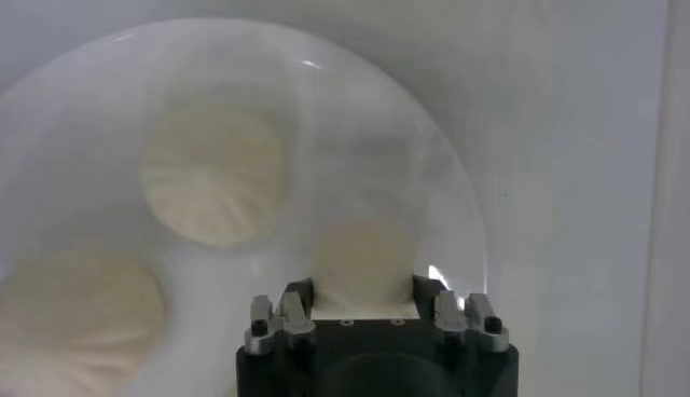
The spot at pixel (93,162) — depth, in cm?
Looks like 19 cm.
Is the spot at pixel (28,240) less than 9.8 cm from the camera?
nope
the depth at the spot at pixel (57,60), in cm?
It's 17 cm away.
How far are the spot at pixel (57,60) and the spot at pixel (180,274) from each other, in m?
0.13 m
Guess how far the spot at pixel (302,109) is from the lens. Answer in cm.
Looks like 22 cm.
